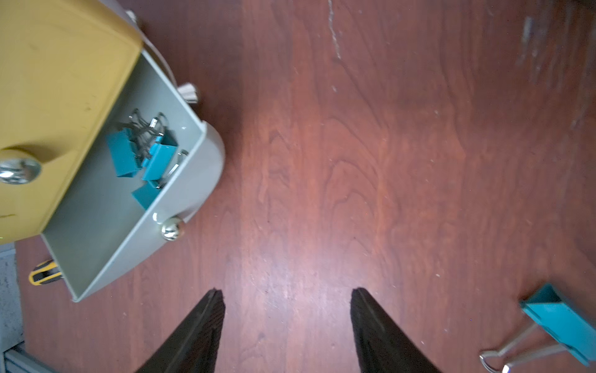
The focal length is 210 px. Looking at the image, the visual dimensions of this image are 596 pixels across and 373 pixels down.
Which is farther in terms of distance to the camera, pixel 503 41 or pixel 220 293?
pixel 503 41

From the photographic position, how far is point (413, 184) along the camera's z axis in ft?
0.619

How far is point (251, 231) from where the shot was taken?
0.802 feet

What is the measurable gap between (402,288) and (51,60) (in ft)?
0.998

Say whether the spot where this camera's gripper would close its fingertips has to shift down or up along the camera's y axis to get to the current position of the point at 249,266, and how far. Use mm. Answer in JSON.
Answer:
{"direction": "down", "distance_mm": 41}

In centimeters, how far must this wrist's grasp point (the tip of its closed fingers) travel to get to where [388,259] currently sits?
14.3

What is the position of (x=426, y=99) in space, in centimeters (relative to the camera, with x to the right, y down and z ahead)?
(11.8, -6.8, 18.0)

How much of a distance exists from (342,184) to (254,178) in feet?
0.317

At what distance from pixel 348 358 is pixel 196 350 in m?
0.225

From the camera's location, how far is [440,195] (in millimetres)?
183

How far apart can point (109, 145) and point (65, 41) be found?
0.176m

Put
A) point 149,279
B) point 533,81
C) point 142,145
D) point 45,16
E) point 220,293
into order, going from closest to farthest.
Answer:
point 220,293 < point 45,16 < point 533,81 < point 142,145 < point 149,279

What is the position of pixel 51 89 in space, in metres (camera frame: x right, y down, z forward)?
(-0.149, -0.055, 0.131)

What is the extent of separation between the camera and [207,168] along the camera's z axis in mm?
176

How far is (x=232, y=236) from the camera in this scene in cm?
25.3

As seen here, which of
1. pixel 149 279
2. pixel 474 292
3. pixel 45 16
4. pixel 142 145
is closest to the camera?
pixel 45 16

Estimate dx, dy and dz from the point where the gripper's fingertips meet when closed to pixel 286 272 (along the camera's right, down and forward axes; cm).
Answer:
(-0.3, 4.2, 14.0)

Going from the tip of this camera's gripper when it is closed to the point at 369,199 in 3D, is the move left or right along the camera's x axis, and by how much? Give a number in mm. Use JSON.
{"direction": "right", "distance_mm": 77}

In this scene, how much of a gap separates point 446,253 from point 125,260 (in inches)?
11.63

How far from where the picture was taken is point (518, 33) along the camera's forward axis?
157 mm

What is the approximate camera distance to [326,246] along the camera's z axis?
0.219m

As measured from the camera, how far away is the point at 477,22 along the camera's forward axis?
16.4 cm

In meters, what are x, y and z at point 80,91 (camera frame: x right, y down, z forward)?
(-0.142, -0.058, 0.141)

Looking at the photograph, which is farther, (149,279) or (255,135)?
(149,279)

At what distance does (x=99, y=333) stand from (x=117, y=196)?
249mm

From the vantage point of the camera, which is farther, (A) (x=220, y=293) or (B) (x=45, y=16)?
(B) (x=45, y=16)

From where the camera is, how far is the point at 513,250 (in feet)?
0.560
